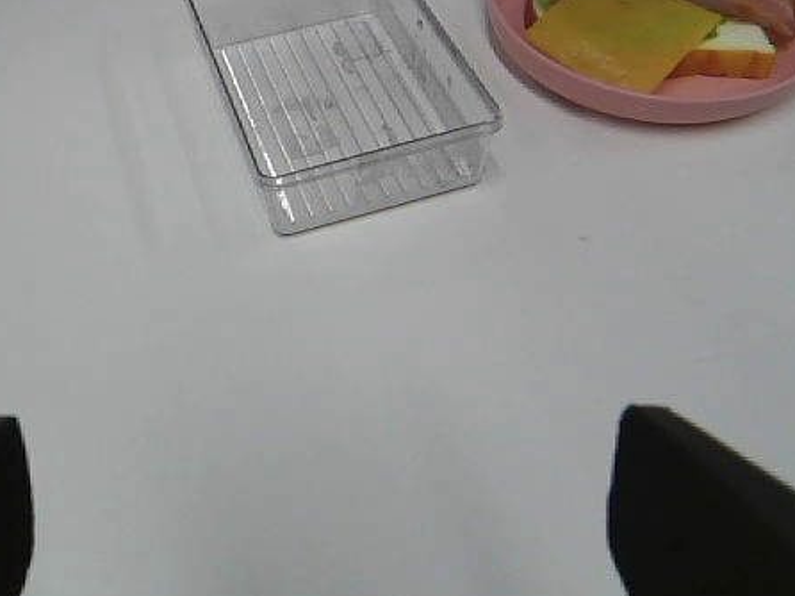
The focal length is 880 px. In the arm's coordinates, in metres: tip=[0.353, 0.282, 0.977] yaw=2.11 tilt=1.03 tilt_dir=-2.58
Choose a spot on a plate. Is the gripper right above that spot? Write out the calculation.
Plate: pixel (683, 100)
Spot straight below the gripper: below the image
Gap right in the image ~ 0.199 m
Gap up in the image ~ 0.315 m
Image right, in the arm's axes = (cos(yaw), sin(yaw)) = (cos(2.11), sin(2.11)) = (-0.513, 0.858)
Image up, in the arm's axes = (-sin(yaw), cos(yaw)) = (-0.858, -0.513)
Move = gap right * image right + gap up * image up = 0.199 * (-0.513, 0.858) + 0.315 * (-0.858, -0.513) = (-0.372, 0.009) m
Goal = tip + move = (0.353, 0.282) + (-0.372, 0.009) = (-0.019, 0.291) m
Distance to move = sqrt((-0.372)**2 + 0.009**2) = 0.372 m
Lined up (within 0.02 m)? 0.372 >= 0.02, so no
